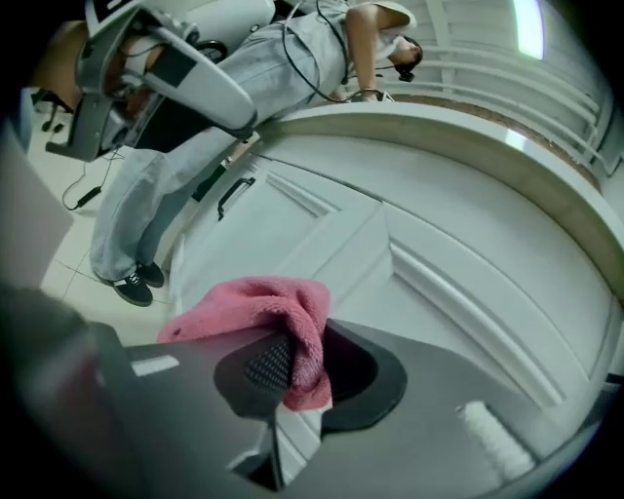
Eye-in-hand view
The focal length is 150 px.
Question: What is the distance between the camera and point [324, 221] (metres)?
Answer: 0.156 m

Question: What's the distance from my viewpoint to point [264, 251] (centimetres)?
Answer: 18.7 cm

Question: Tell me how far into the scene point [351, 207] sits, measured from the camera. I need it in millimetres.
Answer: 147 mm

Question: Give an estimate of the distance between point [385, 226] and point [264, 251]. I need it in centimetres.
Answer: 14.6 cm

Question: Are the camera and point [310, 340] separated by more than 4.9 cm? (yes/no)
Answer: Yes

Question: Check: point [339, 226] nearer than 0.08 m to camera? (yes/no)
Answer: No

